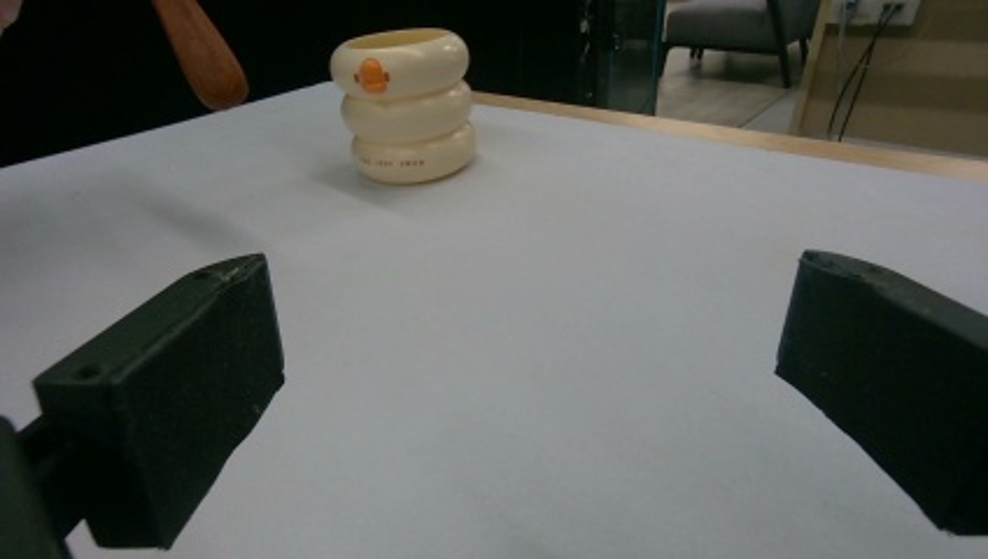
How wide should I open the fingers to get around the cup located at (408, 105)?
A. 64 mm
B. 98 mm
B
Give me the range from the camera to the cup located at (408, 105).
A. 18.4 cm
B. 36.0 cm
B
